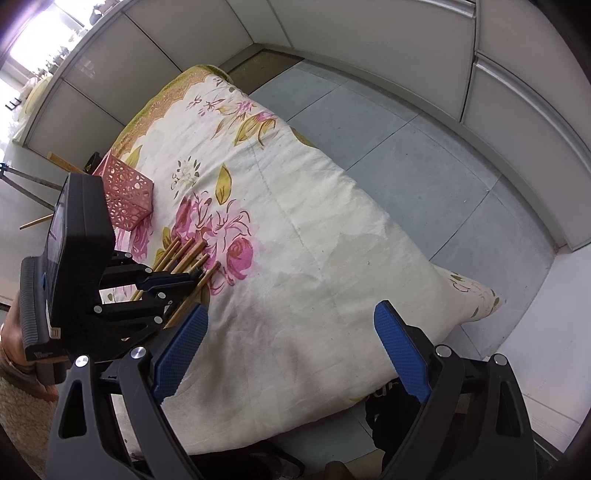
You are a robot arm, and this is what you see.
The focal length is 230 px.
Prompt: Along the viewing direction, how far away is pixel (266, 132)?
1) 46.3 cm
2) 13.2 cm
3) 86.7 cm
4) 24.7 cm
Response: 4

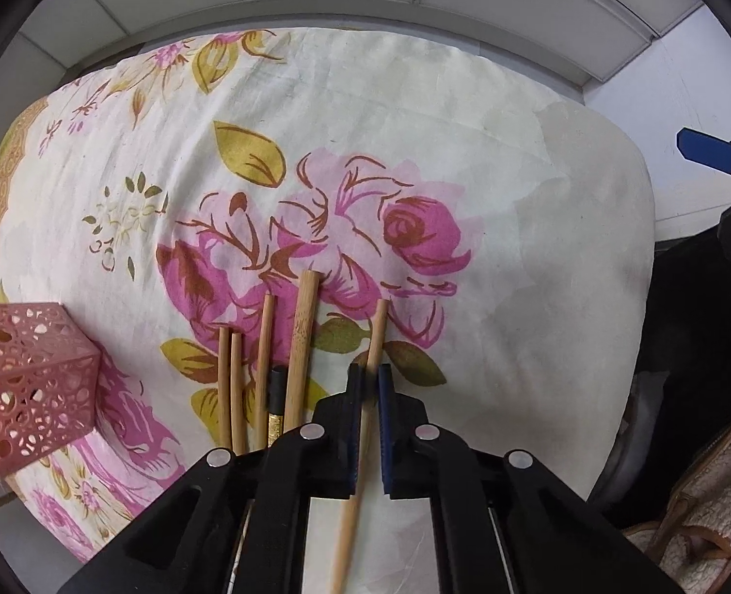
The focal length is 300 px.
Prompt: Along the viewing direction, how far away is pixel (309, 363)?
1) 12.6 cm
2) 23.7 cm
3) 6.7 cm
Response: 1

